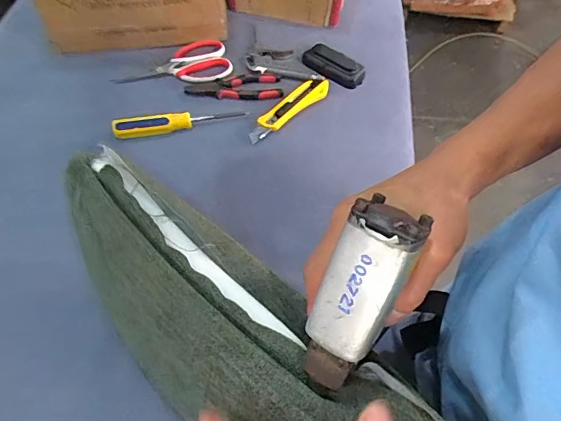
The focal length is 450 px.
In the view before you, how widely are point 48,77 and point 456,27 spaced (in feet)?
5.887

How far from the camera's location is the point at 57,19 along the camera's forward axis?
737 mm

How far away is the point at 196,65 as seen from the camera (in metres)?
0.770

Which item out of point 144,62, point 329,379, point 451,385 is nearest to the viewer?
point 329,379

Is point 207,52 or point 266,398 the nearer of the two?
point 266,398

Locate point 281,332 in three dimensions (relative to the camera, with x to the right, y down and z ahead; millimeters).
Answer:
(1, 85, 311)

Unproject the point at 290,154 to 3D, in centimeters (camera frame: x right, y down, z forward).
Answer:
(1.4, -8.3, 66.0)

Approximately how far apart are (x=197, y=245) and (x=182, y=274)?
25 mm

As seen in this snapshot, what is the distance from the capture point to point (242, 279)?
13.41 inches

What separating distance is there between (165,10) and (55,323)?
52.2 centimetres

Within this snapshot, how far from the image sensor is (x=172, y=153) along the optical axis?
64.5cm

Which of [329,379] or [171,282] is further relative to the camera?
[171,282]

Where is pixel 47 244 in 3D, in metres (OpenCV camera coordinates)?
(-0.290, 0.043, 0.555)

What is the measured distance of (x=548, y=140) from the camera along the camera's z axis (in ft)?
0.996

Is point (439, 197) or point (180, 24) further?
point (180, 24)

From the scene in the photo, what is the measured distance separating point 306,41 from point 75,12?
15.27 inches

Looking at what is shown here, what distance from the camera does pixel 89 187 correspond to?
0.376 metres

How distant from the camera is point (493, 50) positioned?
2.021m

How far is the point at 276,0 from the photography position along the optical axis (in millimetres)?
782

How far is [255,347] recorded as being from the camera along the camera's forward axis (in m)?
0.307

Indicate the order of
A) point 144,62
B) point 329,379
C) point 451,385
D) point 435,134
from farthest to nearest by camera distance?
point 435,134 → point 144,62 → point 451,385 → point 329,379

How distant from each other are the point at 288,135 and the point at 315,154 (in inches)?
2.06

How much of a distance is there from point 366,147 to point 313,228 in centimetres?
17.0
